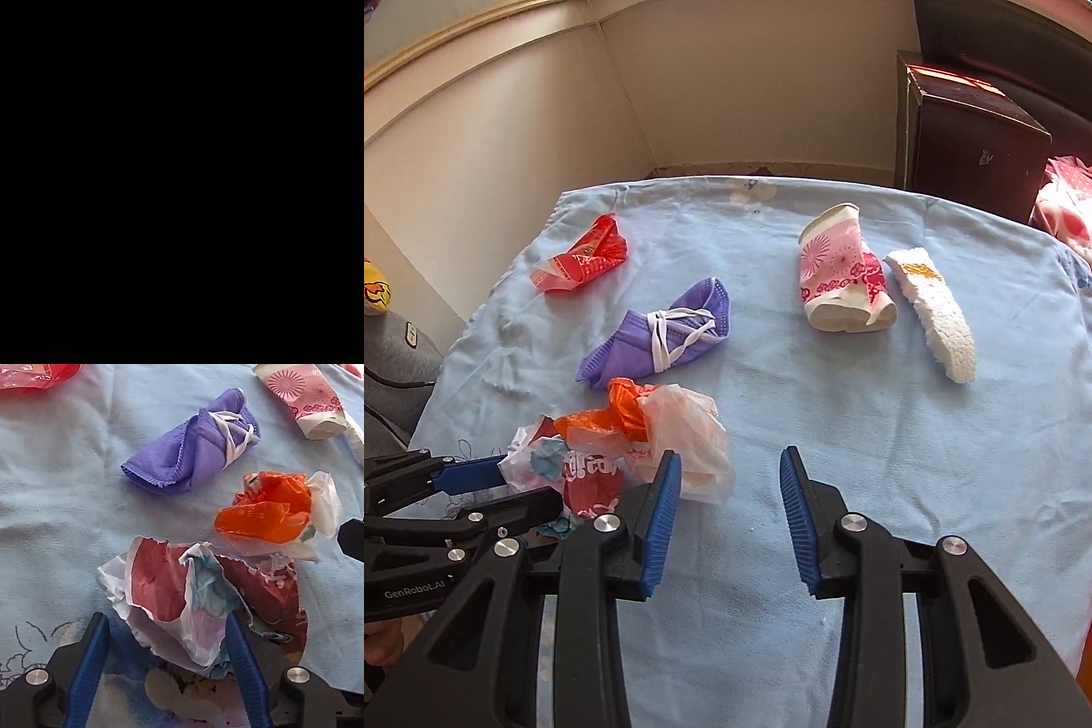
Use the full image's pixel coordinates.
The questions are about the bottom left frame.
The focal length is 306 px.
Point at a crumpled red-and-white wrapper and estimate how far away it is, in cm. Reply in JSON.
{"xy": [166, 601], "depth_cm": 11.6}
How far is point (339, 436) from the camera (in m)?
0.24
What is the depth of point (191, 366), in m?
0.22
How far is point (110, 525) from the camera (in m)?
0.15
